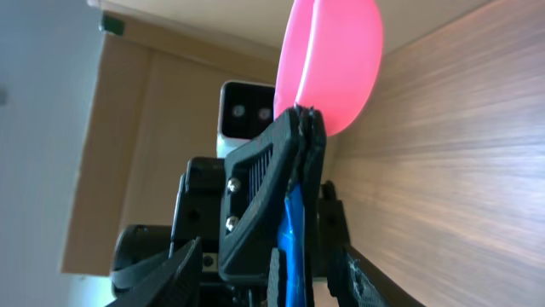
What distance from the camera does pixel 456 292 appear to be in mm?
399

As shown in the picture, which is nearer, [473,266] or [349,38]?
[349,38]

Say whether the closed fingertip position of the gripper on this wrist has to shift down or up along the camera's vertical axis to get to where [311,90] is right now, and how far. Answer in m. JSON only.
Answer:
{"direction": "up", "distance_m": 0.059}

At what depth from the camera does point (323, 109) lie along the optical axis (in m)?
0.109

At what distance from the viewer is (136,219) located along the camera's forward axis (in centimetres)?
82.8

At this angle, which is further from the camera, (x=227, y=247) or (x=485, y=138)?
(x=485, y=138)

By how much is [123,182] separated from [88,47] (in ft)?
5.574

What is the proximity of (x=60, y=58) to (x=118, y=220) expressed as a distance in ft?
5.921

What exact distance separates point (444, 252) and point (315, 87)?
0.455 m

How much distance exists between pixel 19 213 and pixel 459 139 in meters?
2.663

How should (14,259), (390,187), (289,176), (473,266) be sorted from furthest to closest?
(14,259) → (390,187) → (473,266) → (289,176)

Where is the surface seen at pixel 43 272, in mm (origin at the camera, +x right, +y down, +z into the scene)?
(-1667, 878, 2010)

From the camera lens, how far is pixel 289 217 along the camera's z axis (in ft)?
0.340

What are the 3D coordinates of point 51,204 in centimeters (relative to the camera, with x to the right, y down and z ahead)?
(-159.9, 37.6, 200.2)

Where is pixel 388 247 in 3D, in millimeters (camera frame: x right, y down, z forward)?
(242, 192, 558)

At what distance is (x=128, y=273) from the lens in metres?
0.194

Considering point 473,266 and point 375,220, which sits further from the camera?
point 375,220

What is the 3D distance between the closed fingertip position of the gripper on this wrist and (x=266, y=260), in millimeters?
32

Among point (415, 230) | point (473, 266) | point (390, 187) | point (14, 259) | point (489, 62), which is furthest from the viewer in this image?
point (14, 259)

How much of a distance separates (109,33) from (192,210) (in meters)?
0.847

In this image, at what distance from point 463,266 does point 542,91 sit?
256mm

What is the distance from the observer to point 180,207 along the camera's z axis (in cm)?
16.0

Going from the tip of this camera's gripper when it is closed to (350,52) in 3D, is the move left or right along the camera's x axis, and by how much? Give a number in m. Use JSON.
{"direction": "right", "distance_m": 0.030}

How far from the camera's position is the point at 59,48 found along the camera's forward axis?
1.976m

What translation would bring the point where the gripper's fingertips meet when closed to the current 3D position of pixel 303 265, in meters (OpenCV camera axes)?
(0.012, 0.005, 0.004)

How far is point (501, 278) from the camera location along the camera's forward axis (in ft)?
1.139

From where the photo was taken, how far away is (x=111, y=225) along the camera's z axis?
0.820 metres
